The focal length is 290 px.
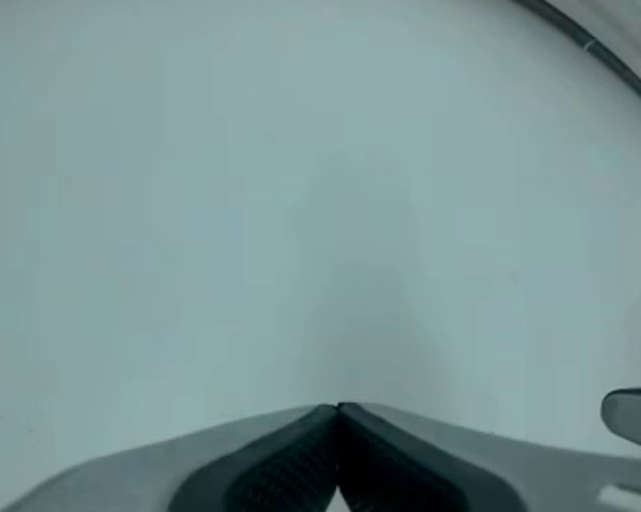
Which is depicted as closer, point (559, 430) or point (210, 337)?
point (210, 337)

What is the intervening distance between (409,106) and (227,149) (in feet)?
1.300

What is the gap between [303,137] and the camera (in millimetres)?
512

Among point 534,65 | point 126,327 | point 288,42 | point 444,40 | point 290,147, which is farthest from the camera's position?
point 534,65

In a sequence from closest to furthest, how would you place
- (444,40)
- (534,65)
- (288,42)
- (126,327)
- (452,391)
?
(126,327) < (452,391) < (288,42) < (444,40) < (534,65)

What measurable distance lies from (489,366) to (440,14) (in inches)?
41.42

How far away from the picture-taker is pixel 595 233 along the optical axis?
626 millimetres

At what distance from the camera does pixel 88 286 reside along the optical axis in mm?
373

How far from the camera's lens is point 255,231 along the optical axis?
0.446m

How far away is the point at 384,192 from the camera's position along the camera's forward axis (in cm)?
51.1

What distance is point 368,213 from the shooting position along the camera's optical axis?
0.492 metres

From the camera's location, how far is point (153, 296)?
390 millimetres

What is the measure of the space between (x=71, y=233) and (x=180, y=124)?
0.257m

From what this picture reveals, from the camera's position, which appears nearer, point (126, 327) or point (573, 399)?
point (126, 327)

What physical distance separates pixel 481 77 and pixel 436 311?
2.301 ft

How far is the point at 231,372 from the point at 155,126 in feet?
1.414

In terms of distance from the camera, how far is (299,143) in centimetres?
50.7

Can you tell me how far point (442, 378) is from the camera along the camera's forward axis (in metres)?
0.433

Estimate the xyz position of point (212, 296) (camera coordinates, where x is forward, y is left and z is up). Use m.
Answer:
(0.406, 0.154, -0.056)

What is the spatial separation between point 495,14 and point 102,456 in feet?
5.647

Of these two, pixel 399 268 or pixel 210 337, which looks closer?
pixel 210 337

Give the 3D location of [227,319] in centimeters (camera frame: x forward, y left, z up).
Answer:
(40.1, 13.1, -8.9)

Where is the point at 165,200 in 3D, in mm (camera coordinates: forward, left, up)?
(431, 242, 87)
